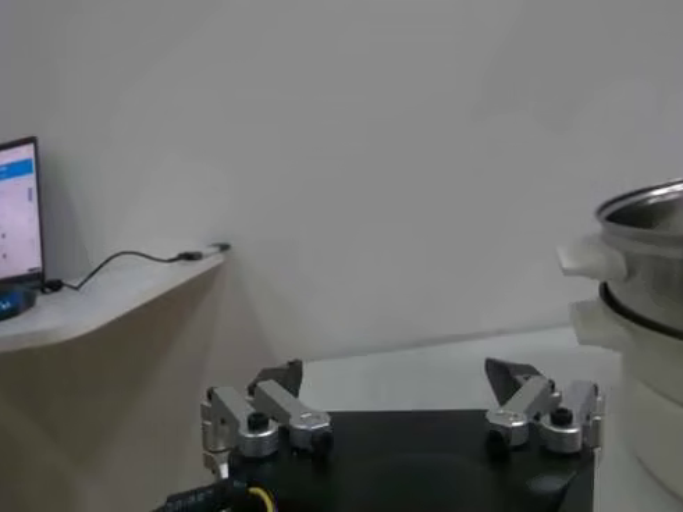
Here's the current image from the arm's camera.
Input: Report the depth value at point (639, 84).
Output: 61.2 centimeters
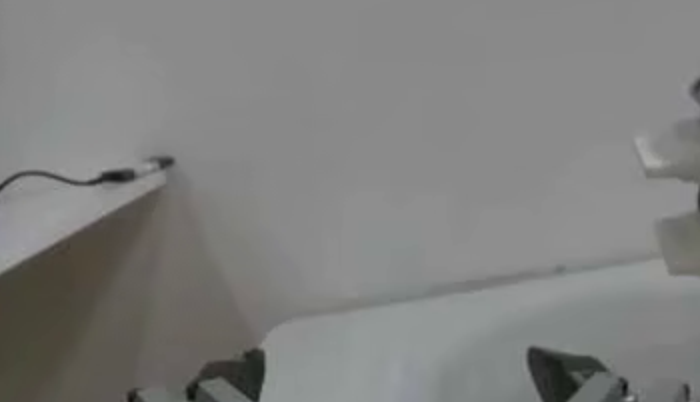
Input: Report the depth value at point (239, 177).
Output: 78.8 centimeters
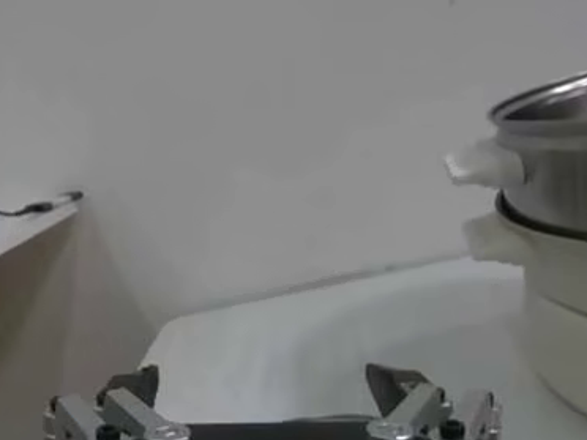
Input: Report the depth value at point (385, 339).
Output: 57.2 centimeters
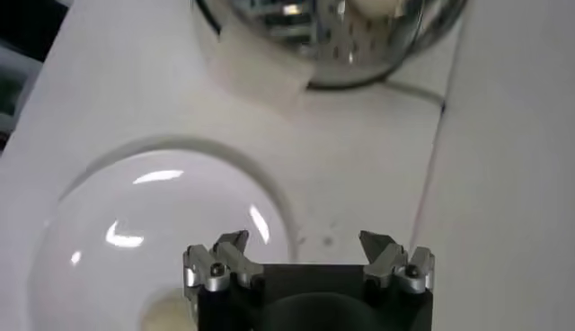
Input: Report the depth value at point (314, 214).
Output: 46.8 centimeters
